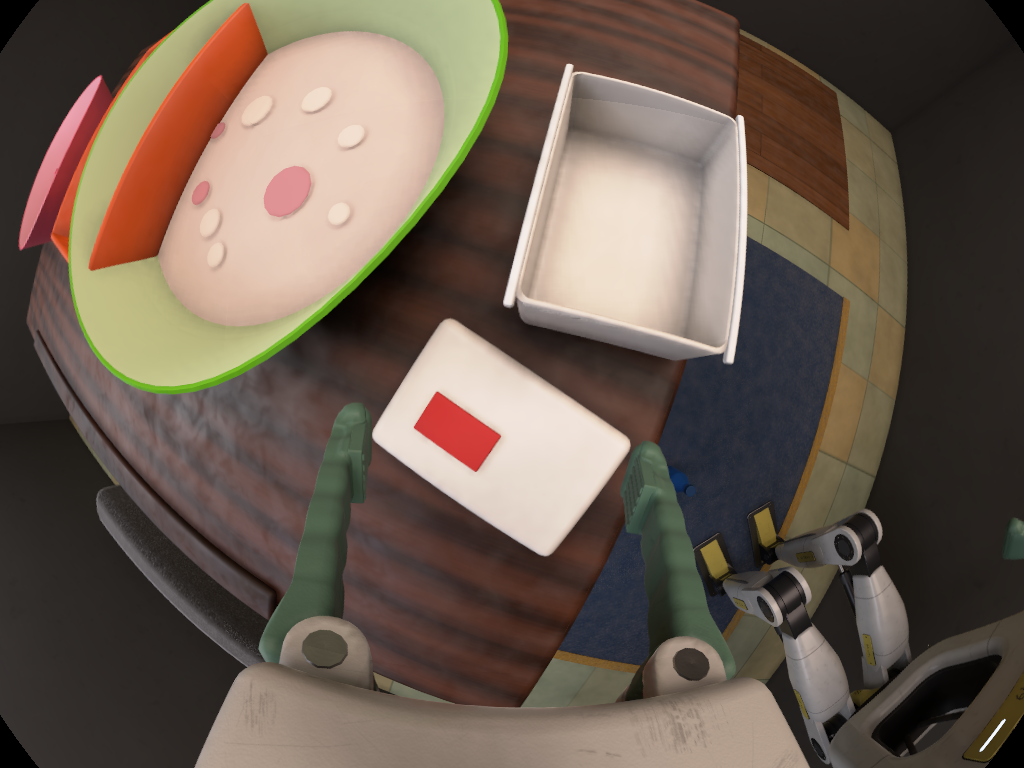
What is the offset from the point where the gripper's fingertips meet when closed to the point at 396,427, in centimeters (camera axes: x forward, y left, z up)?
(10.5, 8.6, -0.1)

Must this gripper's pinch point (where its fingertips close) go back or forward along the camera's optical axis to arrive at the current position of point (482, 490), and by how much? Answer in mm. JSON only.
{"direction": "forward", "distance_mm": 101}

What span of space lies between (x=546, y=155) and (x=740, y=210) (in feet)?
0.45

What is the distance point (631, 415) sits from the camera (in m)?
0.29

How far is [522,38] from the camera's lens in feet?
0.95

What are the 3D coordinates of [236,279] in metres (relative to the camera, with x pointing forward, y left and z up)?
(0.276, 0.267, 0.101)

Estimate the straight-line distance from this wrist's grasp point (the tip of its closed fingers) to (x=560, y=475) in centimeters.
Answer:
11.2

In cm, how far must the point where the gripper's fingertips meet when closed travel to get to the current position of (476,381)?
11.0

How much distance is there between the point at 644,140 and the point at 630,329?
0.21m

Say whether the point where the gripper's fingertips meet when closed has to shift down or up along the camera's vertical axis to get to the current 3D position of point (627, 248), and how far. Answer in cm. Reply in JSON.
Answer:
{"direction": "up", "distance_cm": 14.6}

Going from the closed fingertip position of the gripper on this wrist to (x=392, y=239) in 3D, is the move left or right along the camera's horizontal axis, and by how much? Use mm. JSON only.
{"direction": "left", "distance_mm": 60}

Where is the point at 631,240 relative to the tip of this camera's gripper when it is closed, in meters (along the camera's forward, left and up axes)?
(0.107, -0.105, 0.154)

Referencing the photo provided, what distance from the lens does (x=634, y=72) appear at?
28.2 cm

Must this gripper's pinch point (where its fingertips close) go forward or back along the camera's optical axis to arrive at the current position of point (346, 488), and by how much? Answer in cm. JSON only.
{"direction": "back", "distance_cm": 6.1}

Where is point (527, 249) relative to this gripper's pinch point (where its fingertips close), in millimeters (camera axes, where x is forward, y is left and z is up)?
(37, -14, 114)

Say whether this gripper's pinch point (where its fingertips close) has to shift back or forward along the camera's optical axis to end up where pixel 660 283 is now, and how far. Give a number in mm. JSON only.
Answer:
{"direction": "forward", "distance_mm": 106}

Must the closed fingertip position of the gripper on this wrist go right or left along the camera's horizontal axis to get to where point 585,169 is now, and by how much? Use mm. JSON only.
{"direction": "right", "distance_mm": 70}

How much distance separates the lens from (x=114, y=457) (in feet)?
1.03

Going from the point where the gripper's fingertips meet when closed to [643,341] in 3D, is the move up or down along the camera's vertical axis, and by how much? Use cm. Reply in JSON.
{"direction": "up", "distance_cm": 6.2}

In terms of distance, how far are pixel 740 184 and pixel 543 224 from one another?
15.4 cm
